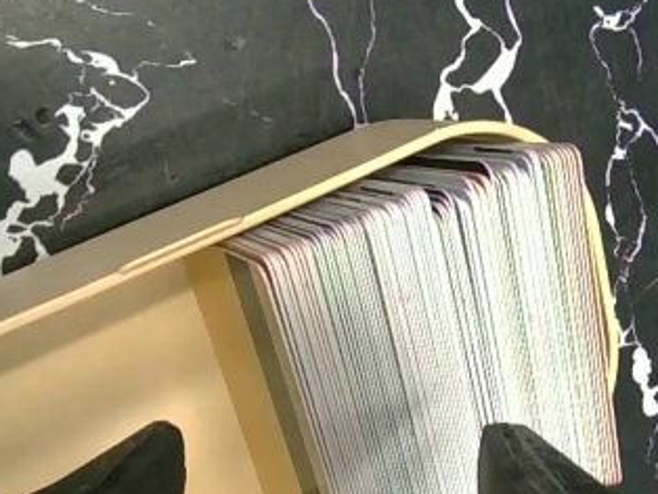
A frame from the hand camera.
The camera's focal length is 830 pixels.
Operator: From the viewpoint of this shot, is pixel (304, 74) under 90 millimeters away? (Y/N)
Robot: N
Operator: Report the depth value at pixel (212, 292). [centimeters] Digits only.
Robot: 19.0
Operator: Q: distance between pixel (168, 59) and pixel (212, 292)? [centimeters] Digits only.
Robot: 5.3
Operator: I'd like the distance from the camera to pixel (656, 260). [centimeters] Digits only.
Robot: 26.9
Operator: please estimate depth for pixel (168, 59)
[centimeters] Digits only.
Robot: 19.3
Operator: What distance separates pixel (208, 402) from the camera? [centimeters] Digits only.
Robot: 20.5
